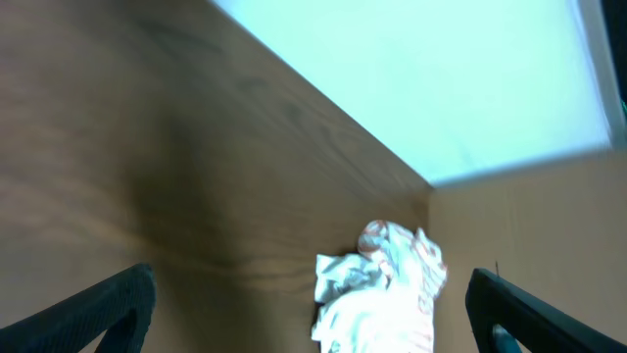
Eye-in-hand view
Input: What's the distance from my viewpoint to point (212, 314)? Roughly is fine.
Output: Approx. 0.34 m
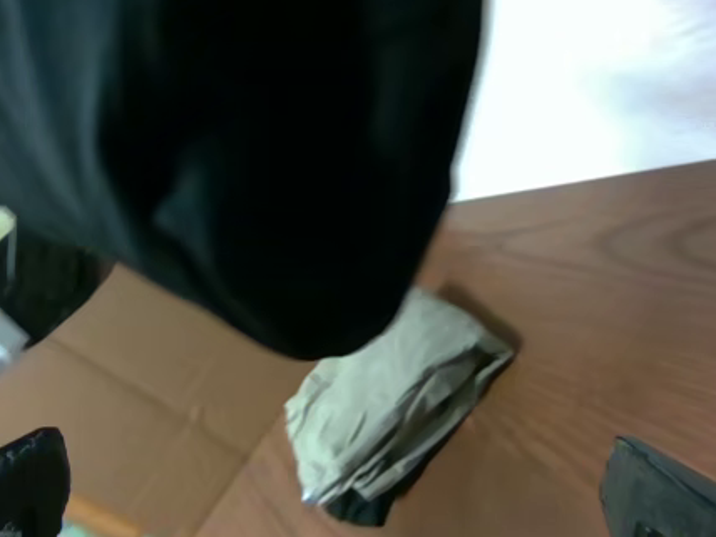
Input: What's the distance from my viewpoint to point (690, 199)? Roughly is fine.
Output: Approx. 0.54 m
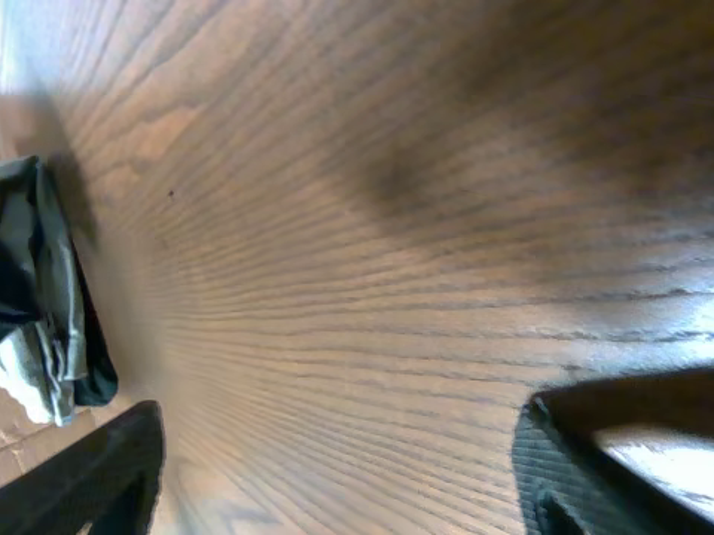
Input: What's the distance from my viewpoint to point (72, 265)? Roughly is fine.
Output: Approx. 0.47 m
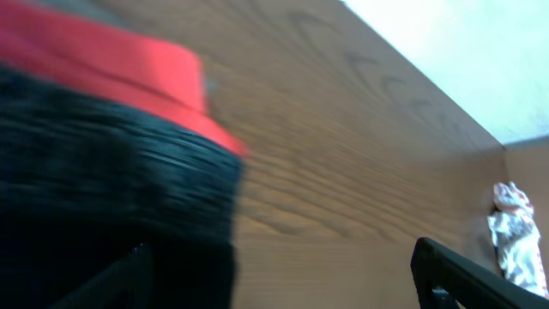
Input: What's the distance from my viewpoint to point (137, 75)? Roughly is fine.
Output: Approx. 0.10 m
